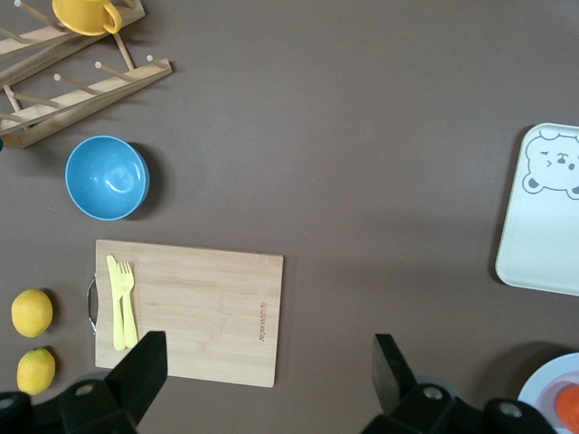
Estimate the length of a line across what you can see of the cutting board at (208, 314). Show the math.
Real span ≈ 32.6 cm
Opposite edges: (98, 305), (278, 321)
Apparent span = √((278 - 98)² + (321 - 305)²) = 181 px
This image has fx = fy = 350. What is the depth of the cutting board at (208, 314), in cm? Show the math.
Distance from the camera = focal length × real span / apparent span = 350 × 32.6 / 181 = 63.0 cm
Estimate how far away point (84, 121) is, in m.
0.606
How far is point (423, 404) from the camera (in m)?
0.100
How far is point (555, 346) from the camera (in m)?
0.594
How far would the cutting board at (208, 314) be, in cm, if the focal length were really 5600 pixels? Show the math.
Distance from the camera = focal length × real span / apparent span = 5600 × 32.6 / 181 = 1008.6 cm
